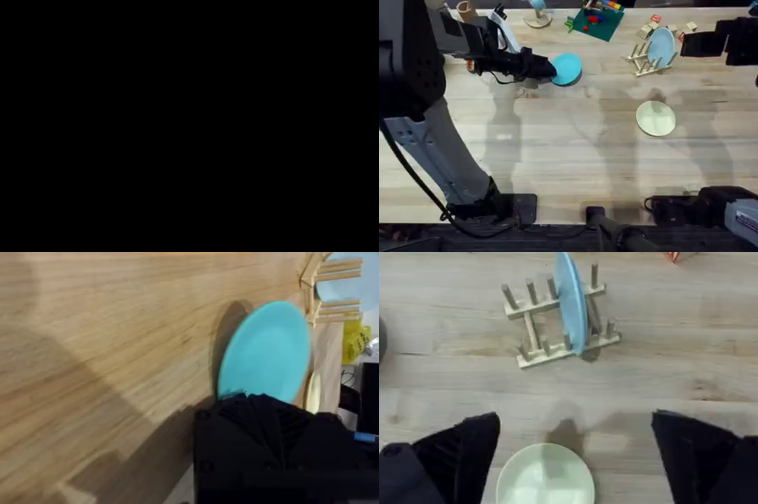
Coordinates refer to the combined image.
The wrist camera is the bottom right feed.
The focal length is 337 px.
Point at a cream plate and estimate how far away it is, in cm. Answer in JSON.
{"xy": [546, 487], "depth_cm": 39.3}
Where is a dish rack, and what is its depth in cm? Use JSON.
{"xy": [555, 313], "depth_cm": 42.7}
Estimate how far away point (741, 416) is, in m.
0.401
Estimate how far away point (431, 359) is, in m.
0.426
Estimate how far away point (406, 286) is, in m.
0.442
